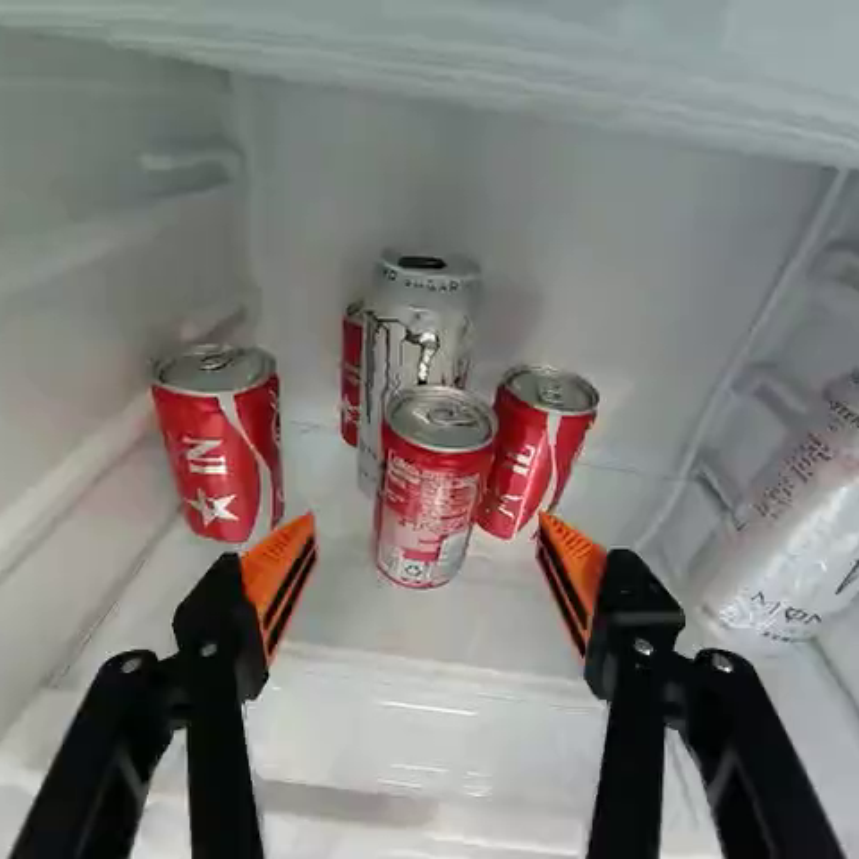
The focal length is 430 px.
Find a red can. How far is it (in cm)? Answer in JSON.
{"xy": [543, 403], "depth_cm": 22.8}
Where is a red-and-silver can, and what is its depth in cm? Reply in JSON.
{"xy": [213, 392], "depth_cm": 19.5}
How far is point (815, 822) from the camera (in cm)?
7.7
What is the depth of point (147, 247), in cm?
20.1
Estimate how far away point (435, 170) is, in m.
0.275
